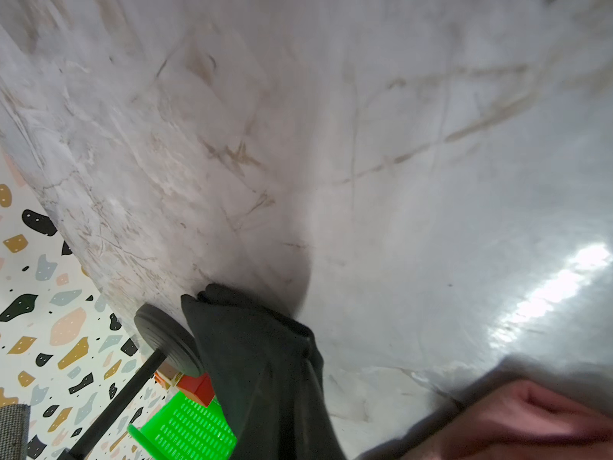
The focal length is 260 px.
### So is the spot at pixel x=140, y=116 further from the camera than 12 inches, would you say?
No

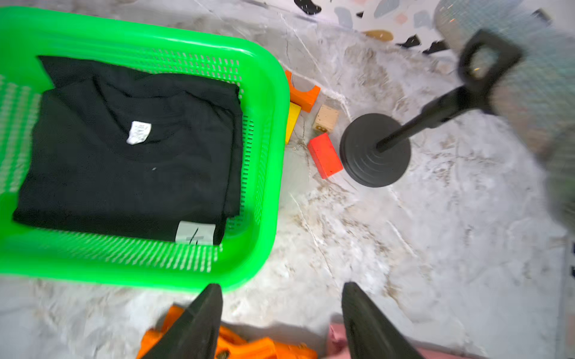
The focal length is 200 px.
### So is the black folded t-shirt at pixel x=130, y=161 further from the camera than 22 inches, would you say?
No

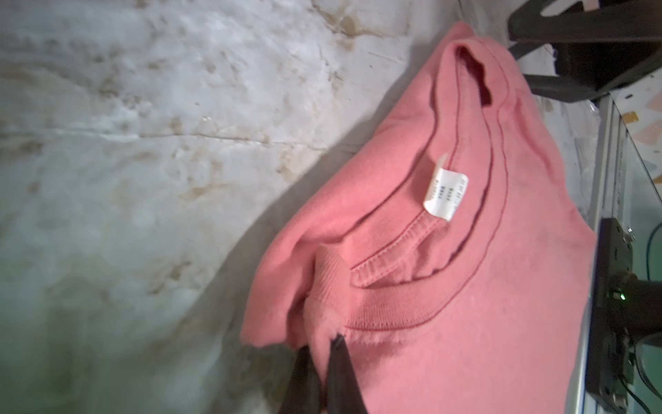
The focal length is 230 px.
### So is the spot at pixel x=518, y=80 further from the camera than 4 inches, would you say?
Yes

